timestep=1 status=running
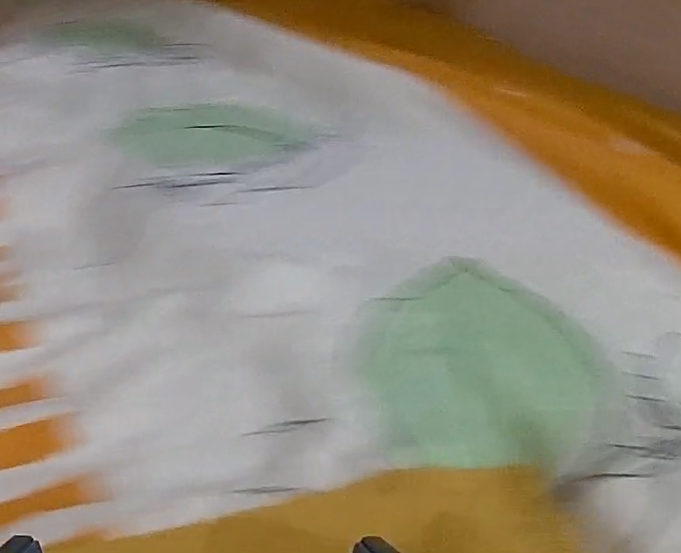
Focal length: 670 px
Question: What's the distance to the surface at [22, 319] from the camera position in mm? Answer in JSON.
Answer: {"value_mm": 267}

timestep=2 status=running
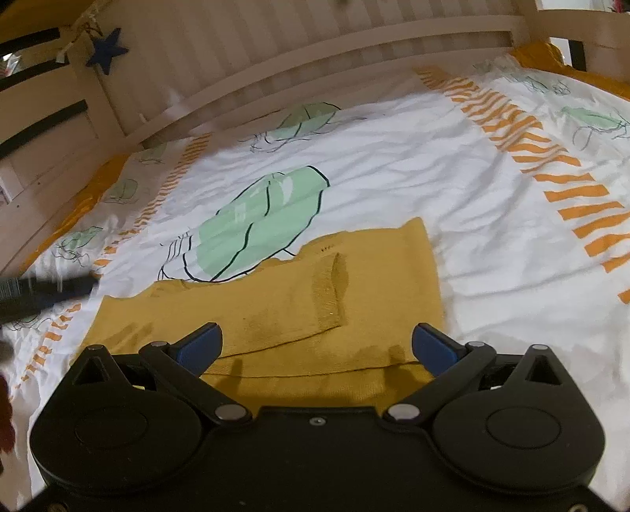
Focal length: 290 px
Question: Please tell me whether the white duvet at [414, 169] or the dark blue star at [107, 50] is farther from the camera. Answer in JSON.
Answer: {"value": "dark blue star"}

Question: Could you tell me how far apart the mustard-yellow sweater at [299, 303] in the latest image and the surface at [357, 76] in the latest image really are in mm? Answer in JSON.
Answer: {"value_mm": 923}

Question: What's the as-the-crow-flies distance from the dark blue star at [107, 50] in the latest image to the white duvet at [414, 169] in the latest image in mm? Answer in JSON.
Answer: {"value_mm": 1381}

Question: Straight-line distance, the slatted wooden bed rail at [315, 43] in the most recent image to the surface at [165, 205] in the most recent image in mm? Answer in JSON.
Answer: {"value_mm": 722}

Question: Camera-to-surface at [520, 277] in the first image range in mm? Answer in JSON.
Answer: {"value_mm": 311}

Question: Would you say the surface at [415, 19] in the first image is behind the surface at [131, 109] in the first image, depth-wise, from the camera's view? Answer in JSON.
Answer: {"value": true}

